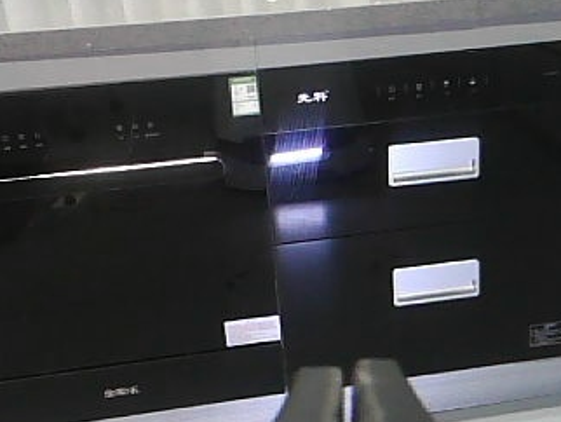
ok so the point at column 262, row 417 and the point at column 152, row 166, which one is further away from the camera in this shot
The point at column 262, row 417.
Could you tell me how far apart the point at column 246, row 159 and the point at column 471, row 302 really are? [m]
About 0.51 metres.
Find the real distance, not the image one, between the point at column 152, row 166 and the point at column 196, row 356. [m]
About 0.38 metres.
